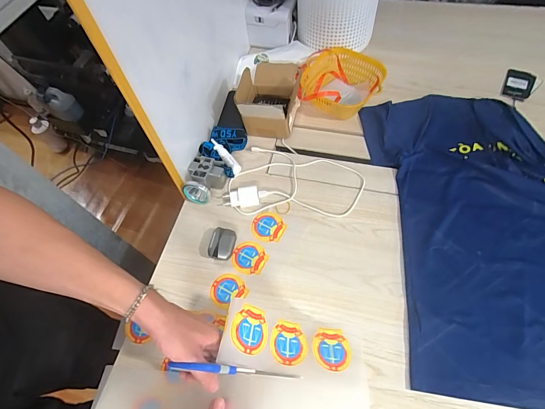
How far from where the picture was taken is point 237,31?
0.844 m

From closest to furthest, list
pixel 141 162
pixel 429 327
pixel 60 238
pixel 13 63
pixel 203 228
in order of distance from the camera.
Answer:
1. pixel 60 238
2. pixel 429 327
3. pixel 203 228
4. pixel 13 63
5. pixel 141 162

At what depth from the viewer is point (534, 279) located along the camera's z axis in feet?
1.827

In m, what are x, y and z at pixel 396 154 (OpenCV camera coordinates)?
(0.265, -0.107, 0.682)

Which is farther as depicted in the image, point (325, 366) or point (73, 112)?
point (73, 112)

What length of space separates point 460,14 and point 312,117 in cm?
60.9

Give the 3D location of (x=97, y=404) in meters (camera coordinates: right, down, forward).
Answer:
(-0.277, 0.315, 0.505)

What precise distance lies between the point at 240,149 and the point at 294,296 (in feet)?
1.149

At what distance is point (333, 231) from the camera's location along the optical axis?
0.623 metres

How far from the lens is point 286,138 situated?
73.4 cm

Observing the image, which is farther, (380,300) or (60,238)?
(380,300)

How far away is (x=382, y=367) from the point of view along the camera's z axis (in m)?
0.505

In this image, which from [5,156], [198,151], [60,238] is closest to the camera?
[60,238]

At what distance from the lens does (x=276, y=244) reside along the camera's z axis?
61.4 centimetres

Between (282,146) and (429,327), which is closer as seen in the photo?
(429,327)

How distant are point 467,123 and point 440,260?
0.345 meters

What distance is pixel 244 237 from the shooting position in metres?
0.623

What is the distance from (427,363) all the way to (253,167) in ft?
1.581

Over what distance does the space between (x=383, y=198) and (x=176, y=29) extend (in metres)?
0.485

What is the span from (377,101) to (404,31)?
0.298m

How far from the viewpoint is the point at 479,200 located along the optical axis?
63.6cm

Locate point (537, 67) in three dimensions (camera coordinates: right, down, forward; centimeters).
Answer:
(69.2, -35.8, 83.5)

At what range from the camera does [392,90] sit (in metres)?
0.811
